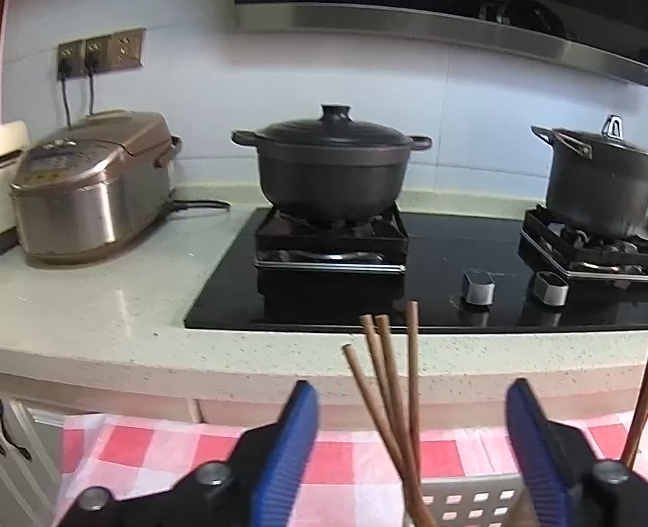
Taking depth into account, pixel 243,419 and pixel 621,36 are 955 mm apart.
Taking depth into account, pixel 77,84 and pixel 629,5 are 1221 mm apart.
Taking depth into account, pixel 524,187 and pixel 538,30 are 380 mm apart.
